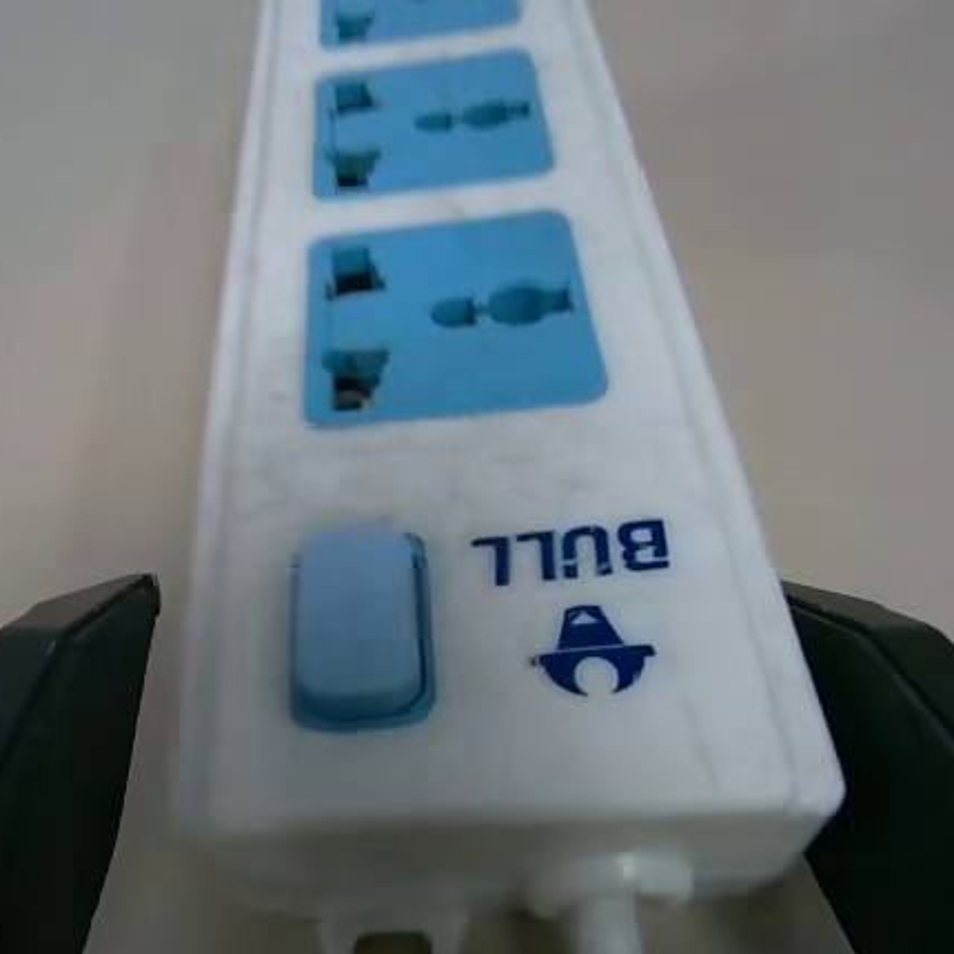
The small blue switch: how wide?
1.2 cm
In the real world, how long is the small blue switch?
1.9 cm
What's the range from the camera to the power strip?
7.5 cm
